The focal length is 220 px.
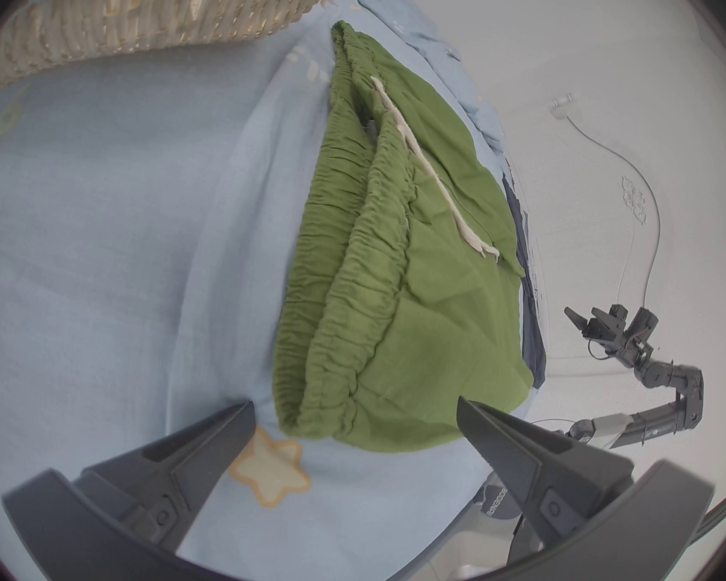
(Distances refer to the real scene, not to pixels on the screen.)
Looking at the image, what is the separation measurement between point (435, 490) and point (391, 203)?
8.98 inches

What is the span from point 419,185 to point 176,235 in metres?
0.12

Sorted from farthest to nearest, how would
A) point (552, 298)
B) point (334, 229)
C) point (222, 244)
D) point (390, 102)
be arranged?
point (552, 298) > point (390, 102) > point (334, 229) > point (222, 244)

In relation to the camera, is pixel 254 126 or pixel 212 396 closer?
pixel 212 396

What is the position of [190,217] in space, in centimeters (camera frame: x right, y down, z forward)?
(-6.7, -2.9, 7.1)

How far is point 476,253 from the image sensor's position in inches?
9.16

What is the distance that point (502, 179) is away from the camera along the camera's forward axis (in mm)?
659

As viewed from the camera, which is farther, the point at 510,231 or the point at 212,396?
the point at 510,231

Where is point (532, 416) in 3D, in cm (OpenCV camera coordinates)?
(65.2, 47.8, 65.2)

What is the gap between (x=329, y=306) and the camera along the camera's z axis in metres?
0.09

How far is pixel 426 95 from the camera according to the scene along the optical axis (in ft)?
0.57

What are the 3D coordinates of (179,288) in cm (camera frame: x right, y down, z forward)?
(-6.6, -0.1, 6.6)

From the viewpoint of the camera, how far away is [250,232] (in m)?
0.09

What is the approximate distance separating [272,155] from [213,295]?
0.08 metres

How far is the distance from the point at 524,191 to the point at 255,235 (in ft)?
4.20

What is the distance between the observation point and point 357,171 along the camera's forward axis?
0.371 ft

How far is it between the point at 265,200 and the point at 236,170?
2.0 centimetres

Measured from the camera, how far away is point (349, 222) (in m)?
0.11

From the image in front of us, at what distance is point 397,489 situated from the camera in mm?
120

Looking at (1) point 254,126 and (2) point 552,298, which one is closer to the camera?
(1) point 254,126

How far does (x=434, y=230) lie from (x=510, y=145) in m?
1.41

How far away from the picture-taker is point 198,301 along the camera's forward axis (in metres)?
0.07

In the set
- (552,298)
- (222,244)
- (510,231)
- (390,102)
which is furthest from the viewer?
(552,298)
